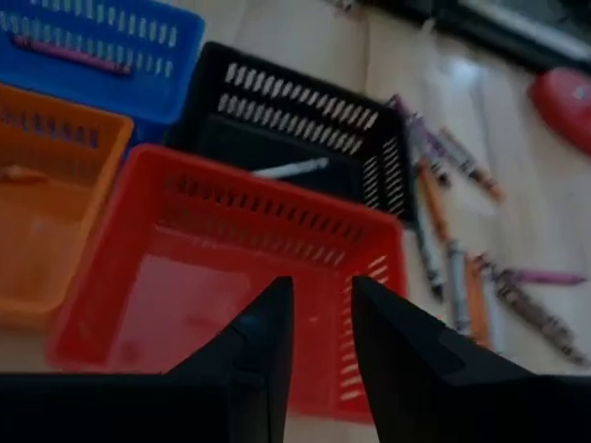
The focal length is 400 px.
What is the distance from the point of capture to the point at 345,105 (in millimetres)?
298

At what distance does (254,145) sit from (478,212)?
20.5cm

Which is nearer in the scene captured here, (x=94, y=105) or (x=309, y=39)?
(x=94, y=105)

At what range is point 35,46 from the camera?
0.898 ft

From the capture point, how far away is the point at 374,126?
12.14 inches

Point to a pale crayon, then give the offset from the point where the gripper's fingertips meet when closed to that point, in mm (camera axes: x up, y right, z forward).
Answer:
(292, 169), offset (57, -10, 183)

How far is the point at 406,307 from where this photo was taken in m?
0.085

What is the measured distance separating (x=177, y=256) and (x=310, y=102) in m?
0.150

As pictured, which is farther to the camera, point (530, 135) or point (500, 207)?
point (530, 135)

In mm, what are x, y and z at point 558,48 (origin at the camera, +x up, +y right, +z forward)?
(259, 394, 608)

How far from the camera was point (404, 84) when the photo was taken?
43.1cm

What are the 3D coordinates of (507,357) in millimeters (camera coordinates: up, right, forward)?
(-94, 147, 280)

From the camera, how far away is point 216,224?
235 millimetres

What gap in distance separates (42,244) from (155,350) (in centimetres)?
8.4

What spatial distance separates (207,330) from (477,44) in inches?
21.13

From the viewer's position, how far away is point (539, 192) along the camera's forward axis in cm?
41.1

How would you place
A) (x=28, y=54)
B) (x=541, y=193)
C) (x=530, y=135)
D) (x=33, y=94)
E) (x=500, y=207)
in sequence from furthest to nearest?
1. (x=530, y=135)
2. (x=541, y=193)
3. (x=500, y=207)
4. (x=28, y=54)
5. (x=33, y=94)

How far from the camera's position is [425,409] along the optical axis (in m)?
0.063
